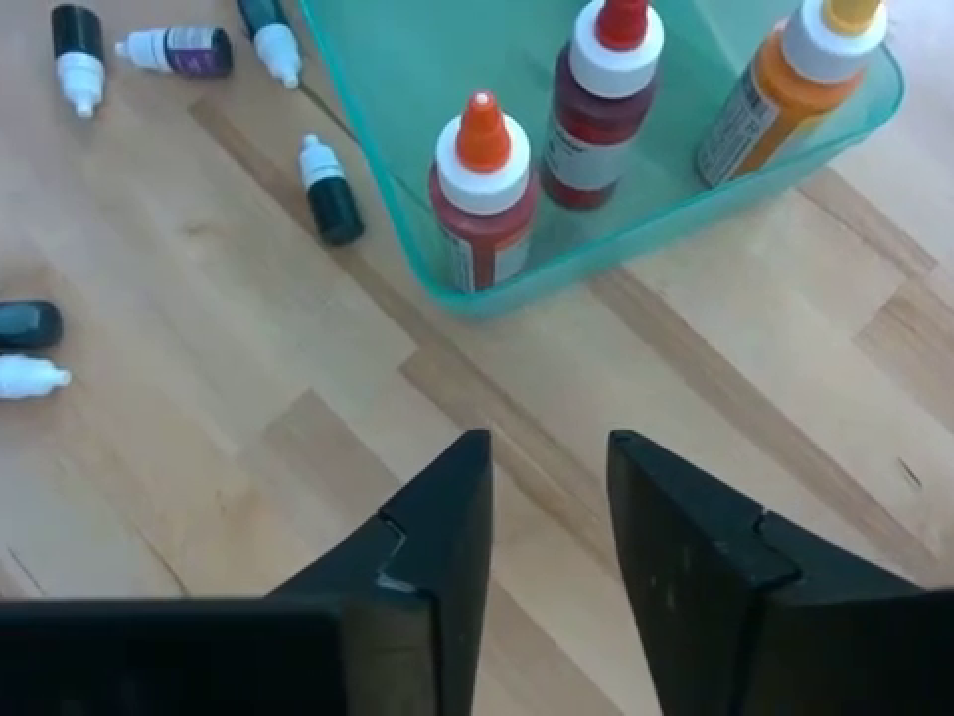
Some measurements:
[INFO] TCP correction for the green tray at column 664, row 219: 50 millimeters right / 18 millimeters up
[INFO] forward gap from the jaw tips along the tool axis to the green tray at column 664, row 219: 150 millimeters
